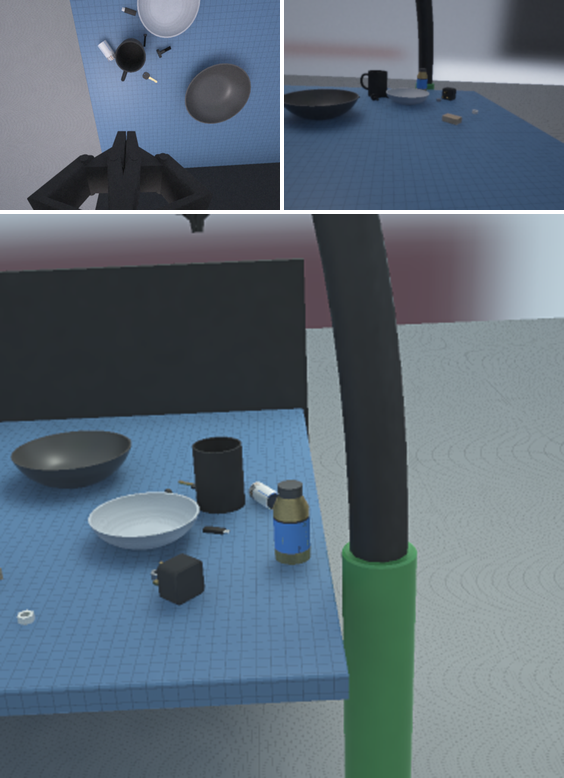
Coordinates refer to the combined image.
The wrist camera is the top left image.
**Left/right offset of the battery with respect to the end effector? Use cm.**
6.6 centimeters to the left

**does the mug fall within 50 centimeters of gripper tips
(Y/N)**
Y

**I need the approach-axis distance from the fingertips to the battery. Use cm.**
34.9 centimeters

